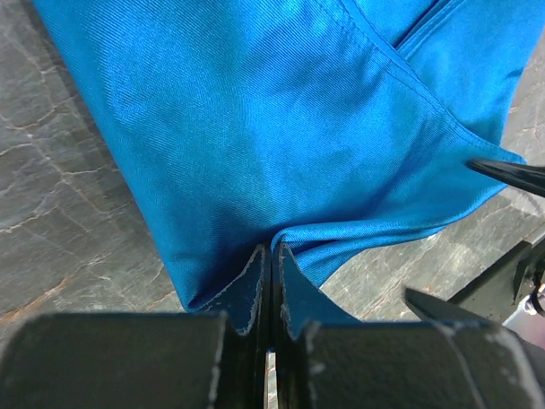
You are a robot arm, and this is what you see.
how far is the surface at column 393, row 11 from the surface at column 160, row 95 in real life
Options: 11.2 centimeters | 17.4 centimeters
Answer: 11.2 centimeters
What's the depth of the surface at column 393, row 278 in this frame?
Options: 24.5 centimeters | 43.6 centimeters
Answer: 24.5 centimeters
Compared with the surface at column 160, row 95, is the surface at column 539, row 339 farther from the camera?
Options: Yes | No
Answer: Yes
